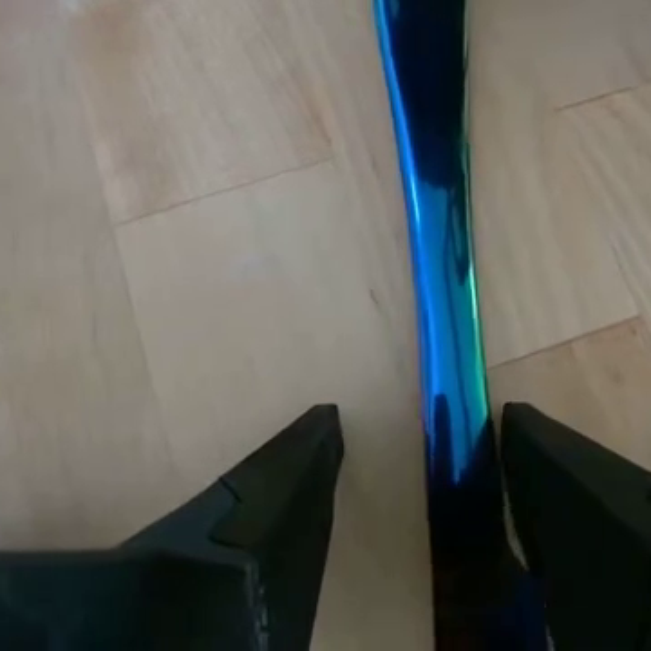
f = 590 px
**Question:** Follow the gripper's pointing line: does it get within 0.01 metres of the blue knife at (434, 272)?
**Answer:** No.

